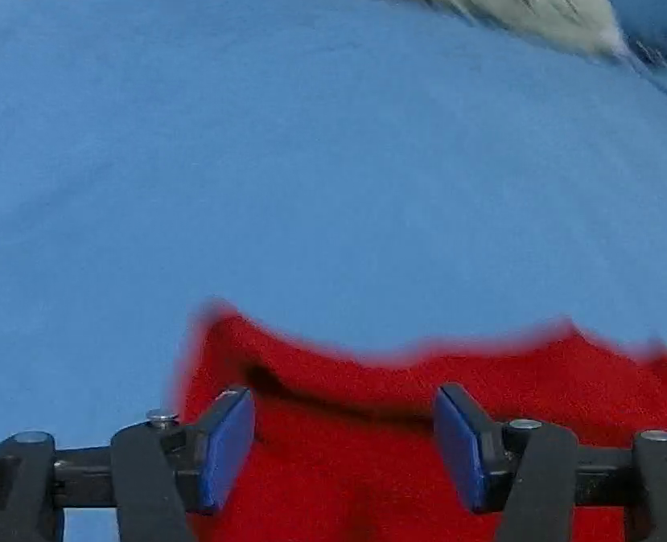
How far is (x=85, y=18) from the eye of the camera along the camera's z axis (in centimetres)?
52.6

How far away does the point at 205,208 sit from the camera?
35.0 centimetres

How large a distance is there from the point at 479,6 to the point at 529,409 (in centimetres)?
84.5

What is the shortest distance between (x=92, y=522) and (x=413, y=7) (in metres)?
0.910

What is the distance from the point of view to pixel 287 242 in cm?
34.4

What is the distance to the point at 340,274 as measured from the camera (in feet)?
1.099

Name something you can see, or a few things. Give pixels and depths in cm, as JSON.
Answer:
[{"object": "small red garment", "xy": [603, 396], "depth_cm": 29.8}, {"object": "blue bed sheet", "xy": [191, 187], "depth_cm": 36.3}]

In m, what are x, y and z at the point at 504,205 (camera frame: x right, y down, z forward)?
(0.133, -0.051, 0.449)

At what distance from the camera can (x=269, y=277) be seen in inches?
12.48

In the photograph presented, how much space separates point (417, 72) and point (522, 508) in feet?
2.028

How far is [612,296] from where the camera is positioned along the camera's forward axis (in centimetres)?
38.7

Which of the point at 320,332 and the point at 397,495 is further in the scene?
the point at 320,332

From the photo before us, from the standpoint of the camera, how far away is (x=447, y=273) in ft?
1.181

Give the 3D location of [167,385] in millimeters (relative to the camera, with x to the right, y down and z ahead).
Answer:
(-71, 49, 247)

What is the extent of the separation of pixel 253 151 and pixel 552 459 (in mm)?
356

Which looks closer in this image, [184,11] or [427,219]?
[427,219]

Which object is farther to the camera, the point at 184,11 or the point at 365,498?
the point at 184,11

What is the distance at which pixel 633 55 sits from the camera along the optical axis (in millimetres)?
1086
